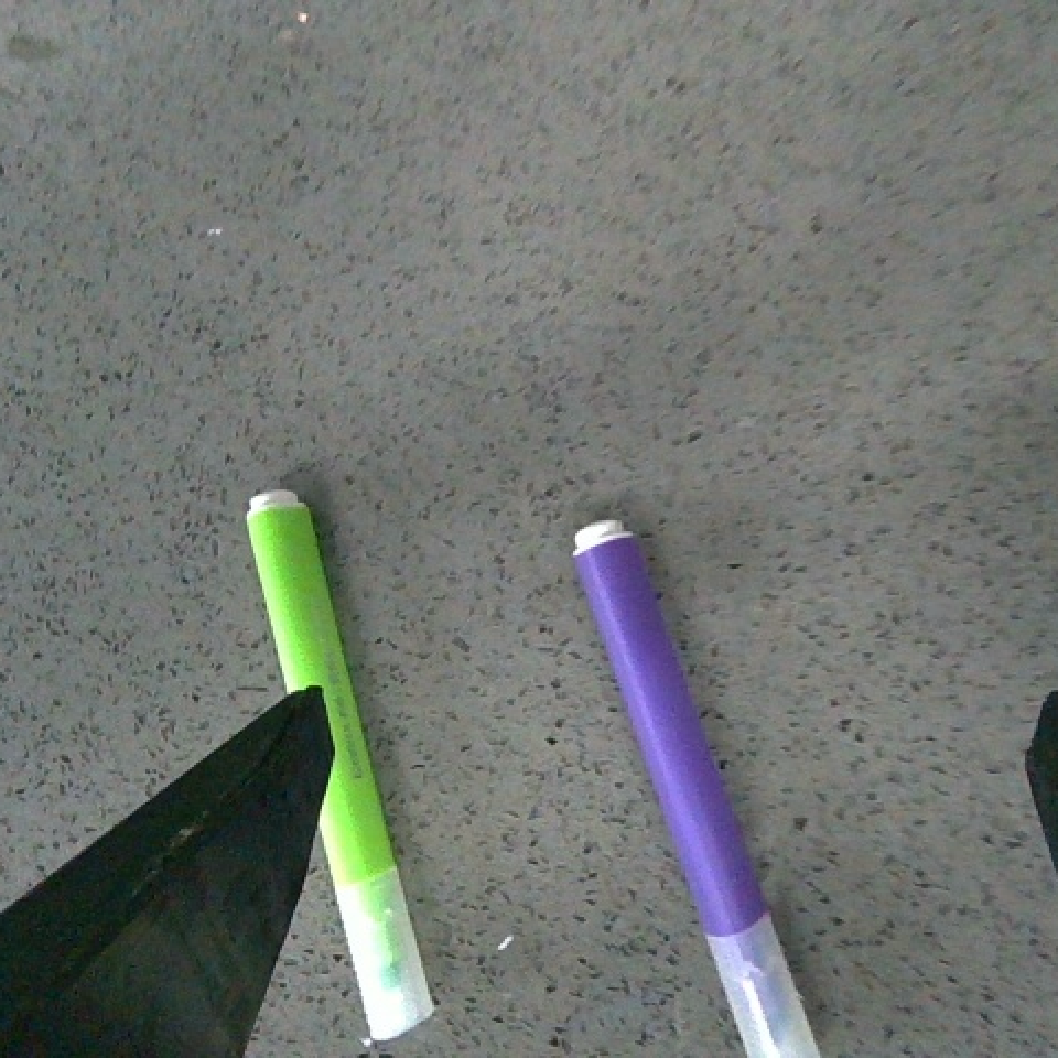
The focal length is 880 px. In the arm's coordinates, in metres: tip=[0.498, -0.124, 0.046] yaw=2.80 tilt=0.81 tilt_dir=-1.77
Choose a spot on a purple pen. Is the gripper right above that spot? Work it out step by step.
Purple pen: pixel (761, 992)
Going straight down, the gripper lands at: (688, 761)
Gap right in the image ≈ 0.015 m
Gap up in the image ≈ -0.049 m
Image right, in the arm's axes = (cos(yaw), sin(yaw)) = (cos(2.80), sin(2.80)) = (-0.942, 0.335)
Image up, in the arm's axes = (-sin(yaw), cos(yaw)) = (-0.335, -0.942)
Move = gap right × image right + gap up × image up = 0.015 × (-0.942, 0.335) + (-0.049) × (-0.335, -0.942) = (0.002, 0.051) m
Target = tip + move = (0.498, -0.124) + (0.002, 0.051) = (0.500, -0.073) m
Length of the move = √(0.002² + 0.051²) = 0.051 m
Lined up (within 0.02 m)? 0.051 ≥ 0.02, so no
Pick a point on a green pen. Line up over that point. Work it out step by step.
Green pen: pixel (395, 990)
Going straight down, the gripper lands at: (688, 761)
Gap right in the image ≈ -0.068 m
Gap up in the image ≈ -0.052 m
Image right, in the arm's axes = (cos(yaw), sin(yaw)) = (cos(2.80), sin(2.80)) = (-0.942, 0.335)
Image up, in the arm's axes = (-sin(yaw), cos(yaw)) = (-0.335, -0.942)
Move = gap right × image right + gap up × image up = -0.068 × (-0.942, 0.335) + (-0.052) × (-0.335, -0.942) = (0.081, 0.026) m
Target = tip + move = (0.498, -0.124) + (0.081, 0.026) = (0.579, -0.098) m
Length of the move = √(0.081² + 0.026²) = 0.085 m
Lined up to begin with (within 0.02 m)? 0.085 ≥ 0.02, so no
